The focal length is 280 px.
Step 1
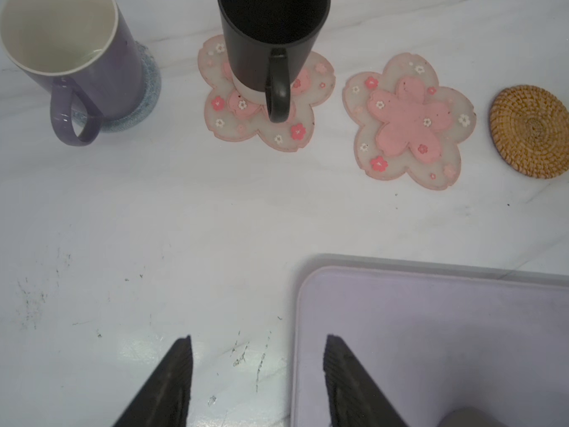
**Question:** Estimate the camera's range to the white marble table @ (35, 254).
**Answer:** Approximately 9.7 inches.

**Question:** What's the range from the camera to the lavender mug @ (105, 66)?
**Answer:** Estimated at 7.8 inches.

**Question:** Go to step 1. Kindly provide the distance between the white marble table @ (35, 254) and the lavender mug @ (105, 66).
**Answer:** Just about 6.9 inches.

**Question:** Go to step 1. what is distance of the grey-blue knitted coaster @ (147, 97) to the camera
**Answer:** Around 10.9 inches.

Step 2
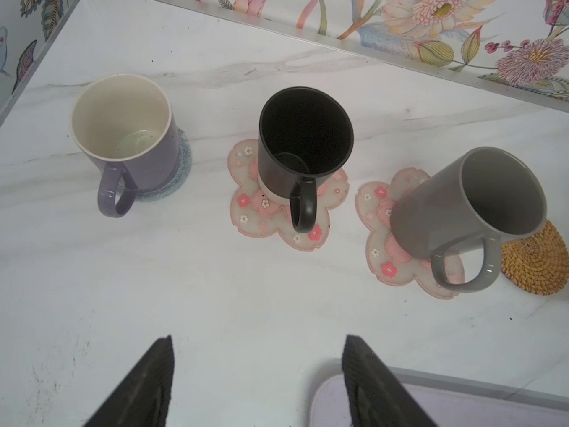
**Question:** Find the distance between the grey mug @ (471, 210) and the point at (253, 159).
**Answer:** About 8.9 inches apart.

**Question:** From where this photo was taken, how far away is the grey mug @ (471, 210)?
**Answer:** 9.8 inches from the camera.

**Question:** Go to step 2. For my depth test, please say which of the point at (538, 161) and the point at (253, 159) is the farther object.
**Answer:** It would be the point at (538, 161).

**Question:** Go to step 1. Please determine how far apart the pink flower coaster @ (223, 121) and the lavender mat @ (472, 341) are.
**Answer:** Just about 12.6 inches.

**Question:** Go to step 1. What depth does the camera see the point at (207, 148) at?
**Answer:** Roughly 11.2 inches.

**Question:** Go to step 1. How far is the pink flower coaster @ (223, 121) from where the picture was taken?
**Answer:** Maybe 11.4 inches.

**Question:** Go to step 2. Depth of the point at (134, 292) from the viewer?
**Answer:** Depth: 11.0 inches.

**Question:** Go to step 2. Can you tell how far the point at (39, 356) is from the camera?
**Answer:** Approximately 9.8 inches.

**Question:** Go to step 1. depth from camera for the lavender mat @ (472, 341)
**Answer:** That's 11.7 inches.

